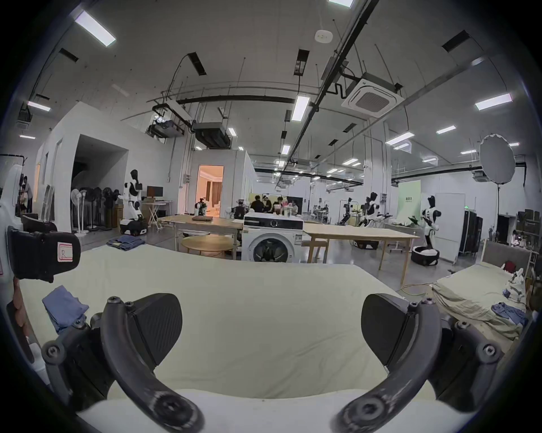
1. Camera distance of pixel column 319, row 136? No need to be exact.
813 cm.
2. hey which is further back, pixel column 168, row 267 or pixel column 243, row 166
Pixel column 243, row 166.
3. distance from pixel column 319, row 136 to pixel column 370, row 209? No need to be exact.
619 cm.
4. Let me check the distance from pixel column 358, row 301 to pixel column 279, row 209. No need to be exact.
148 cm.
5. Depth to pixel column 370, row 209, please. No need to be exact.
373 cm.
